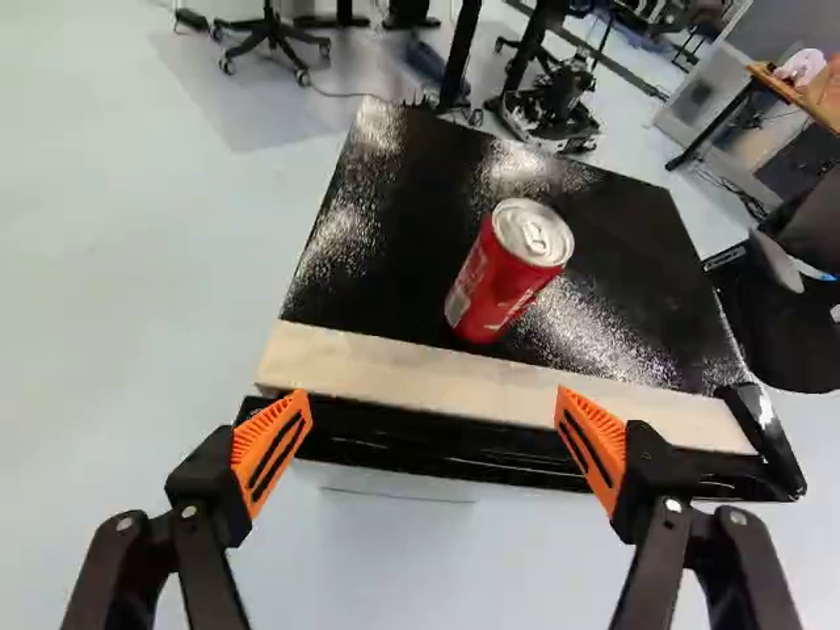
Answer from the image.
<question>what length is the red can located at column 523, row 246</question>
<answer>~11.1 centimeters</answer>
<question>The red can located at column 523, row 246 — how wide is it in reality?</question>
<answer>~5.2 centimeters</answer>
